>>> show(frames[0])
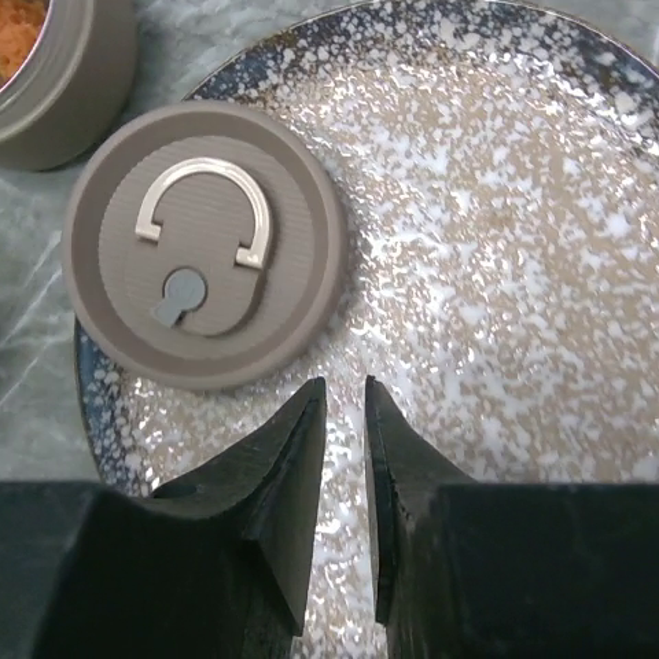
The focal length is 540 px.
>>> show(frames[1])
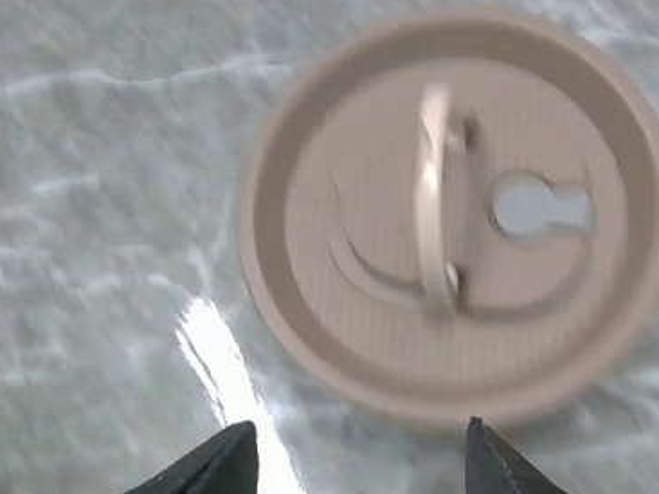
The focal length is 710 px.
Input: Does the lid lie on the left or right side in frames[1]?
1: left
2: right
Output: 2
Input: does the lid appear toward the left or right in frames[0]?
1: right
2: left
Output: 2
